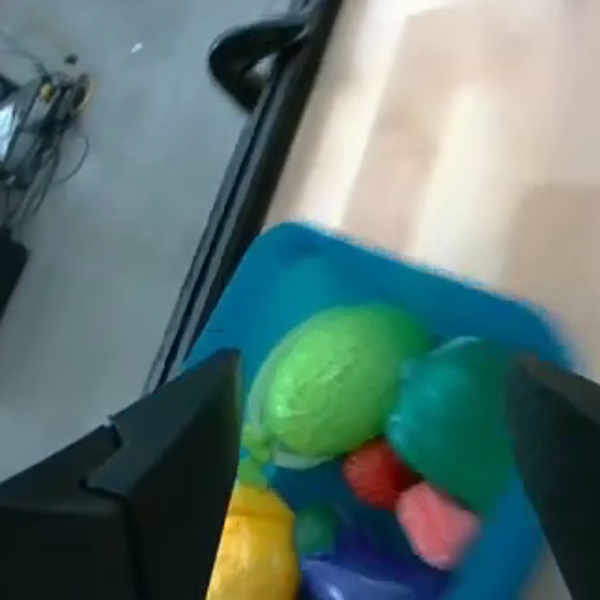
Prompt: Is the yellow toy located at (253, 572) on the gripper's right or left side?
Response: Left.

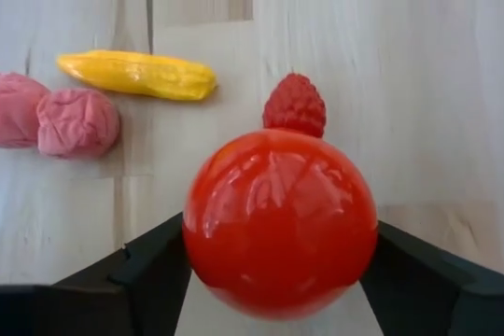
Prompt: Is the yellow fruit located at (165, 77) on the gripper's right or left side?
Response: Left.

